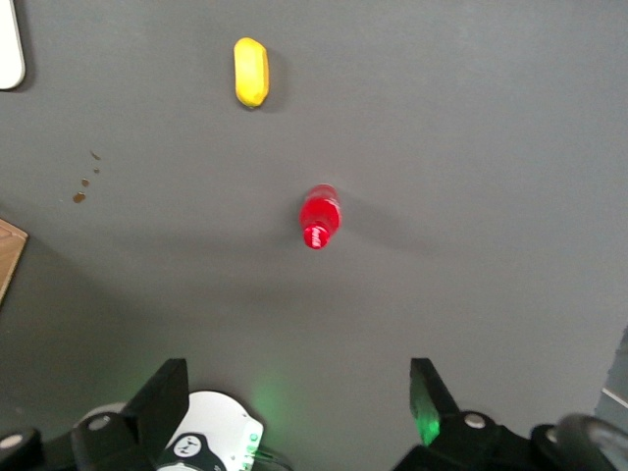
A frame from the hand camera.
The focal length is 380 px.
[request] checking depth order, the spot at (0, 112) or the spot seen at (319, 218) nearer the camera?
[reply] That's the spot seen at (319, 218).
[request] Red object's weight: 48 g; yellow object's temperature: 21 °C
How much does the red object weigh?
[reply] 48 g
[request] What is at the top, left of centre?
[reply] It's a small yellow object with rounded ends.
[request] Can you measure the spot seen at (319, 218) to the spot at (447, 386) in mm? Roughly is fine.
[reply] ~432mm
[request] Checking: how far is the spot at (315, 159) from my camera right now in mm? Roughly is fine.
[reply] The depth is 551mm.
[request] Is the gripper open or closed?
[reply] It's open
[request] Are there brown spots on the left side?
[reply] Yes, a few
